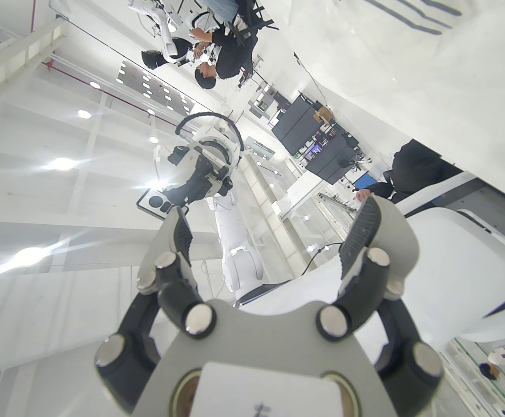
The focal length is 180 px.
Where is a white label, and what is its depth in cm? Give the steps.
Position in the image: (229, 390)
Edges: (197, 389), (339, 389)
Apparent size = 339 − 197 = 142 px
Actual size ≈ 3.4 cm
Depth = focal length × actual size / apparent size = 180 × 3.4 / 142 = 4.3 cm
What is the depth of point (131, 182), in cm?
447.1
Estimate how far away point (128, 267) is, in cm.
383.7
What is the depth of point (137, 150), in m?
4.852
